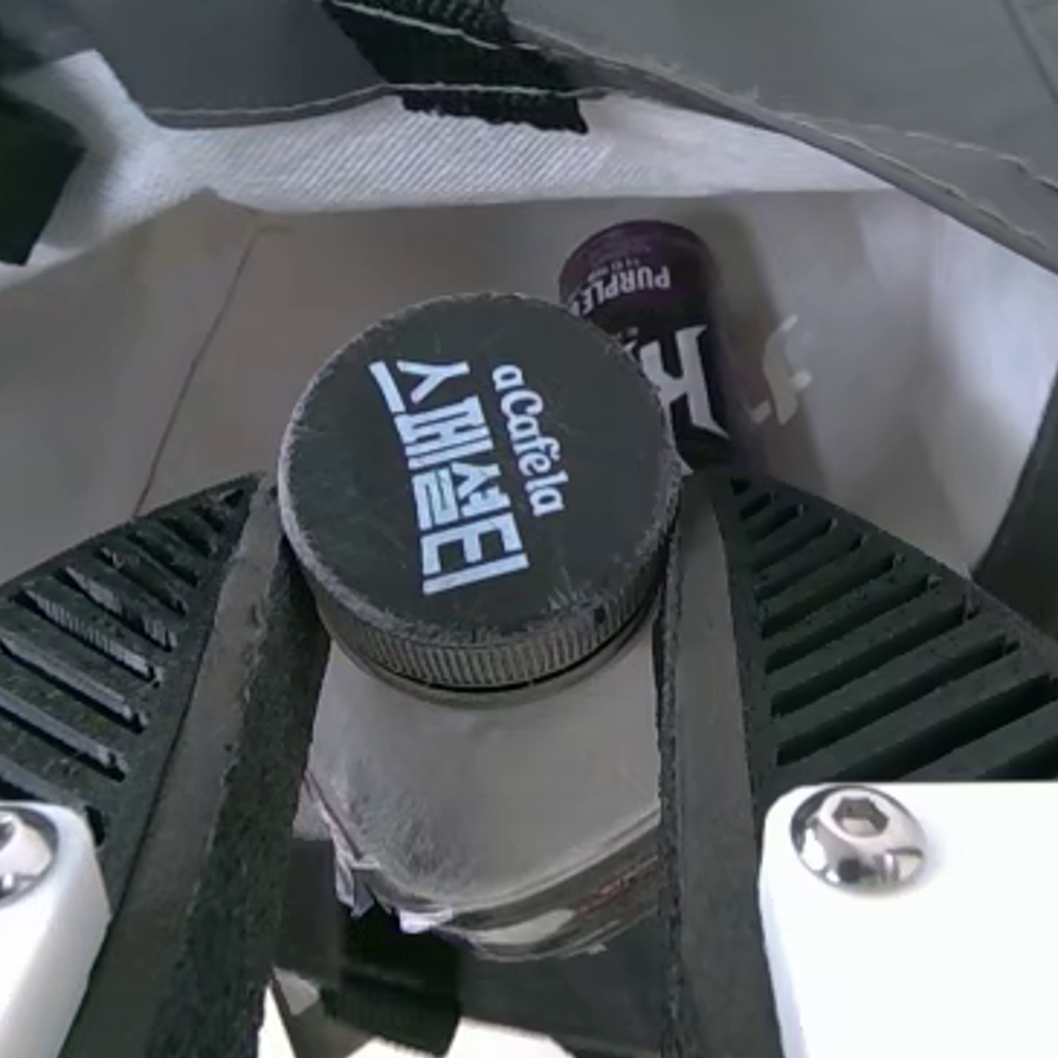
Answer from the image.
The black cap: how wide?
1.4 inches
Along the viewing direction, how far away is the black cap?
4.2 inches
